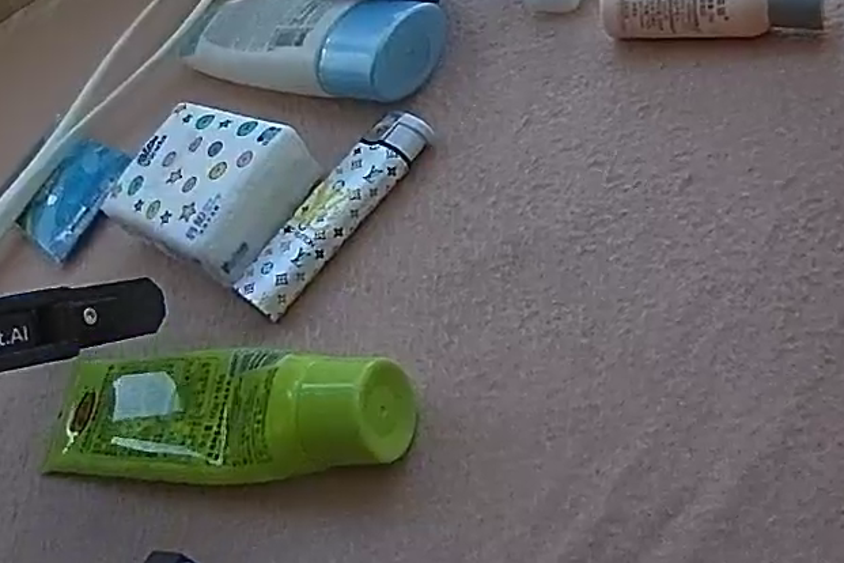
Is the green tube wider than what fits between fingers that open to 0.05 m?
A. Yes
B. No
B
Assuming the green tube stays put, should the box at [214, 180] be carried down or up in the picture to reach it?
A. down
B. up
A
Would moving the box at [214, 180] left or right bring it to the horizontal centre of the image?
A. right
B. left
A
